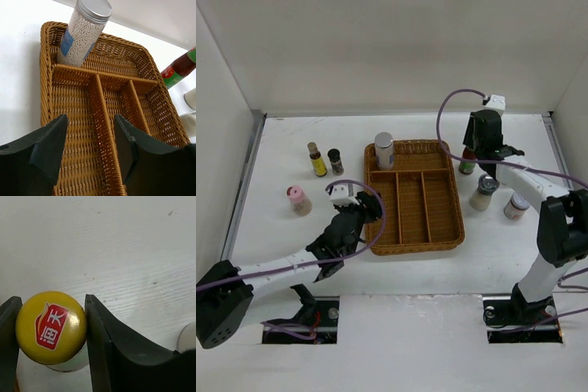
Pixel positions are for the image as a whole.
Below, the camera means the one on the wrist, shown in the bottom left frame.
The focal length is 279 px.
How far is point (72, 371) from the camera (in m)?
0.29
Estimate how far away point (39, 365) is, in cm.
30.0
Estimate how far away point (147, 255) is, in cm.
32.6
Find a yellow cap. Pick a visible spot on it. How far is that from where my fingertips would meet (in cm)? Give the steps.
Where the fingertips would meet: at (53, 302), depth ~ 14.9 cm
Yellow cap: at (51, 329), depth ~ 11.9 cm
Ahead = object depth - fingertip depth = 11.9 - 14.9 = -3.0 cm
Right of the fingertips ~ 0.0 cm
Down from the fingertips ~ 0.8 cm
Total distance = sqrt(ahead**2 + right**2 + down**2) = sqrt((-3.0)**2 + 0.0**2 + 0.8**2) = 3.1 cm
